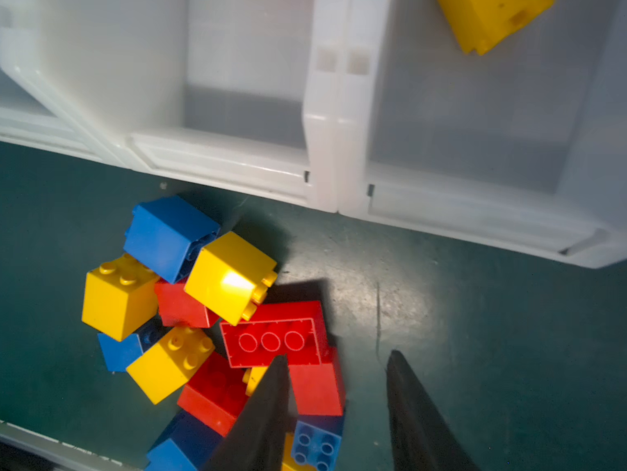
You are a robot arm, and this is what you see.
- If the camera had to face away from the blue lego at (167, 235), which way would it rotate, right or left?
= right
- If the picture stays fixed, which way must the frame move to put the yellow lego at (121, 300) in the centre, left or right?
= left
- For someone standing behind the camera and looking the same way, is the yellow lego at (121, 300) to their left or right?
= left
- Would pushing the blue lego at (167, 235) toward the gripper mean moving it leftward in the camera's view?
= no
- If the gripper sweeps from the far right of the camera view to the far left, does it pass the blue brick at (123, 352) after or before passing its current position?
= after
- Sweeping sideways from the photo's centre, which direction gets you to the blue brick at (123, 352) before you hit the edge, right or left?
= left
